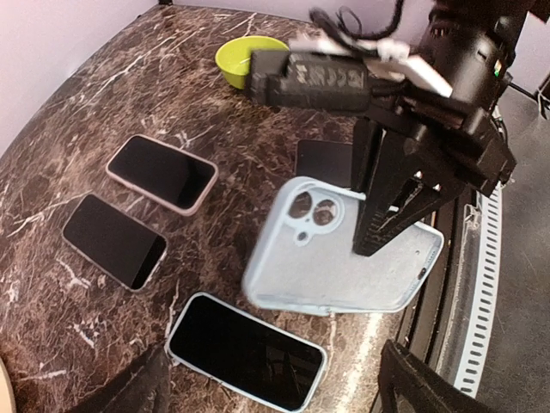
**Euclidean distance, fingertips → the phone case at pixel (199, 294) (inches)?**
8.2 inches in a straight line.

